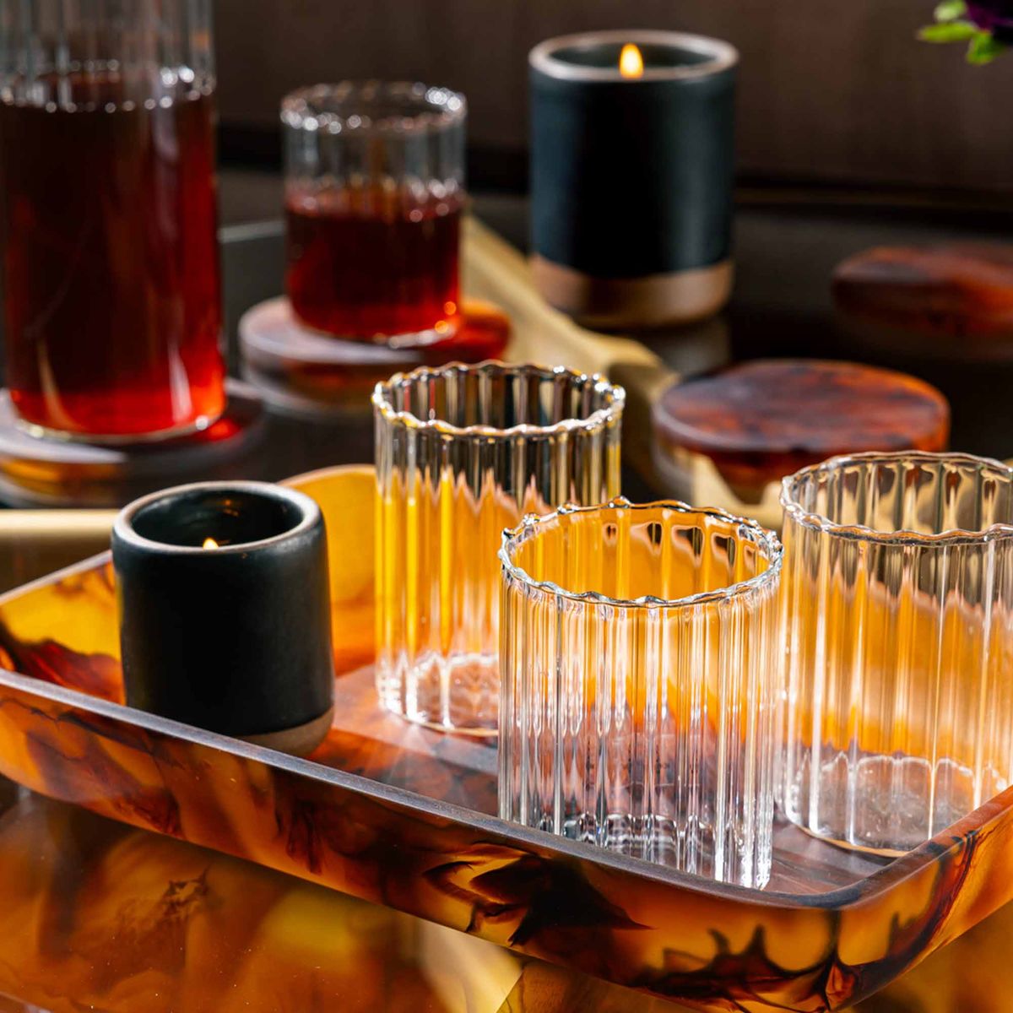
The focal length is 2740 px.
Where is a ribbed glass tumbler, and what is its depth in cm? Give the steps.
Location: (642, 685)
Endpoints: (612, 502), (675, 867)
Size in pixels = sqrt((675 - 612)^2 + (867 - 502)^2) = 370 px
Physical size: about 9.7 cm
Depth = focal length * physical size / size in pixels = 2740 * 9.7 / 370 = 71.8 cm
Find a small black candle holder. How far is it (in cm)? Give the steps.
Location: (632, 176)
Endpoints: (630, 31), (634, 325)
Size in pixels = sqrt((634 - 630)^2 + (325 - 31)^2) = 294 px
Physical size: about 12.0 cm
Depth = focal length * physical size / size in pixels = 2740 * 12.0 / 294 = 111.8 cm
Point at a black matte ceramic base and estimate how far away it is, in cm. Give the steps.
Location: (228, 611)
Endpoints: (183, 485), (274, 746)
Size in pixels = sqrt((274 - 183)^2 + (746 - 485)^2) = 276 px
Physical size: about 7.6 cm
Depth = focal length * physical size / size in pixels = 2740 * 7.6 / 276 = 75.4 cm
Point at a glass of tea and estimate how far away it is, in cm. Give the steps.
Location: (375, 208)
Endpoints: (371, 81), (376, 338)
Size in pixels = sqrt((376 - 371)^2 + (338 - 81)^2) = 257 px
Physical size: about 10.2 cm
Depth = focal length * physical size / size in pixels = 2740 * 10.2 / 257 = 108.7 cm
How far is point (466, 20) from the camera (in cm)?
151.2
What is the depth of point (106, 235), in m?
0.946
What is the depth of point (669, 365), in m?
1.089
